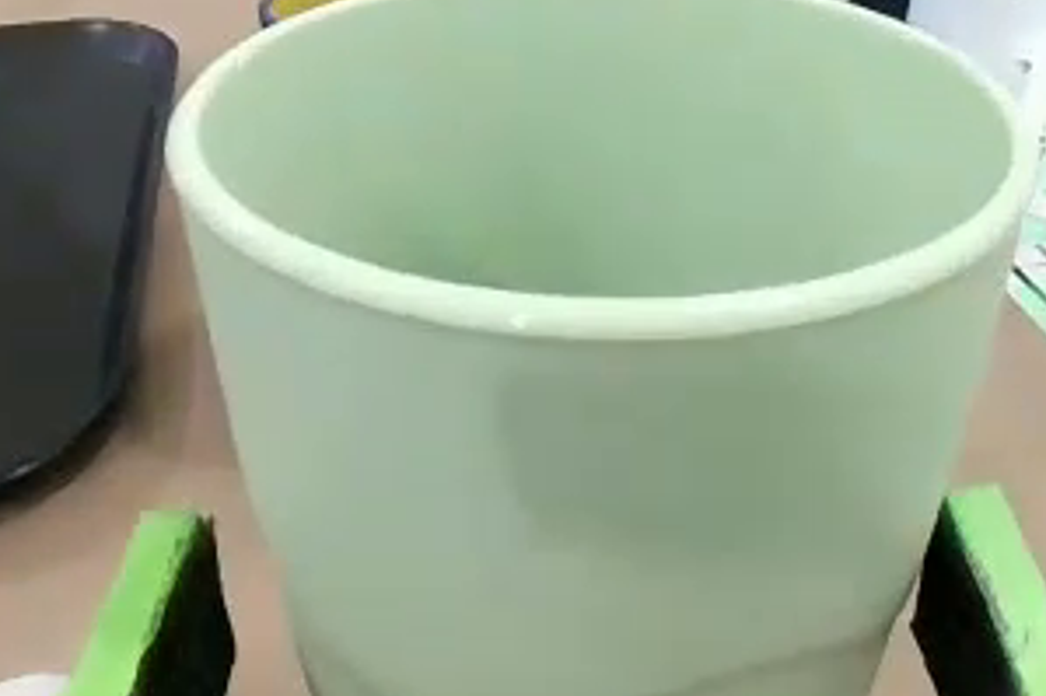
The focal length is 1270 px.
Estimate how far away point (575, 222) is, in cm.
14.6
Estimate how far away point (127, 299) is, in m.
0.36
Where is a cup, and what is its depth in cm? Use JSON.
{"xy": [592, 372], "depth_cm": 8.3}
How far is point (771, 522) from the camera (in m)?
0.09
